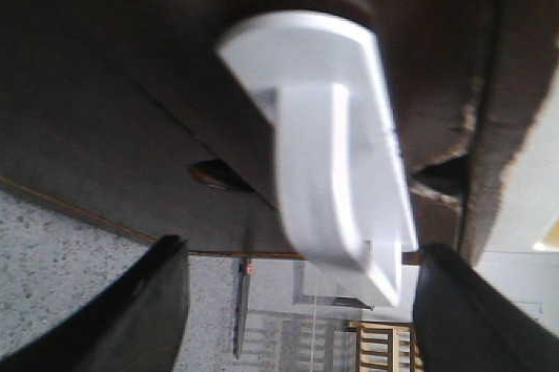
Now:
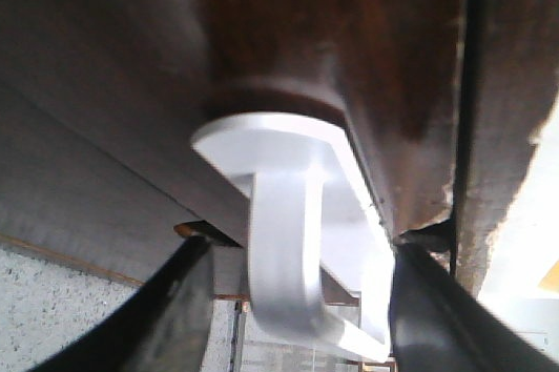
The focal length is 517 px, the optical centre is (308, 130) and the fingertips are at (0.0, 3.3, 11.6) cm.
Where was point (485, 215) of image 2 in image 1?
[503, 144]
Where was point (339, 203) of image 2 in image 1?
[363, 126]
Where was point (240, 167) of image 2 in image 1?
[264, 80]
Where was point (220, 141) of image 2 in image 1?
[245, 45]
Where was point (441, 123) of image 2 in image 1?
[469, 26]
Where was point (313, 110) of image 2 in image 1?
[341, 11]
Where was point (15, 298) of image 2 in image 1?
[26, 247]
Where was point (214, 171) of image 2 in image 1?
[237, 86]
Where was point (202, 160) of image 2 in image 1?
[225, 71]
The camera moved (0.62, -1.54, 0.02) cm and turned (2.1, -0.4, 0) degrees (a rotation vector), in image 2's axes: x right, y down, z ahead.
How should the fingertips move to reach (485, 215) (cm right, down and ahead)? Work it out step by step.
Same point in image 1: (503, 144)
Lens distortion: small
With the camera's turn undone = (503, 144) rotated by (-2.1, 0.4, 0) degrees = (507, 163)
Parallax in y = 163 - 215 = -52 px
Pixels from centre = 163 - 130 = 33 px
Depth = (focal length · move down - pixels from centre · move ahead) / parallax = (517 · (-1.54) - 33 · 0.02) / (-52) = (-796.18 - 0.66) / (-52) = -796.84 / (-52) = 15.3 cm
Right of the camera = (x - centre x) · depth / focal length = (485 - 308) · 15.3 / 517 = 5.2 cm
Down from the camera = (y - centre y) · depth / focal length = (215 - 130) · 15.3 / 517 = 2.5 cm
From the fingertips = (right, down, depth) - fingertips = (5.2, 2.5, 15.3) - (0.0, 3.3, 11.6) = (5.2, -0.8, 3.7) cm
Would closing now pinch that exact spot? no
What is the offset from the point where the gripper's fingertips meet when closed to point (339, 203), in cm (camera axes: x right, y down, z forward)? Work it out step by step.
Same point in image 1: (363, 126)
Lens distortion: small
With the camera's turn undone = (363, 126) rotated by (-2.1, 0.4, 0) degrees = (367, 145)
Parallax in y = 145 - 203 = -58 px
Pixels from centre = 145 - 130 = 15 px
Depth = (focal length · move down - pixels from centre · move ahead) / parallax = (517 · (-1.54) - 15 · 0.02) / (-58) = (-796.18 - 0.3) / (-58) = -796.48 / (-58) = 13.7 cm
Right of the camera = (x - centre x) · depth / focal length = (339 - 308) · 13.7 / 517 = 0.8 cm
Down from the camera = (y - centre y) · depth / focal length = (203 - 130) · 13.7 / 517 = 1.9 cm
From the fingertips = (right, down, depth) - fingertips = (0.8, 1.9, 13.7) - (0.0, 3.3, 11.6) = (0.8, -1.4, 2.1) cm
Would closing now pinch that exact spot? no
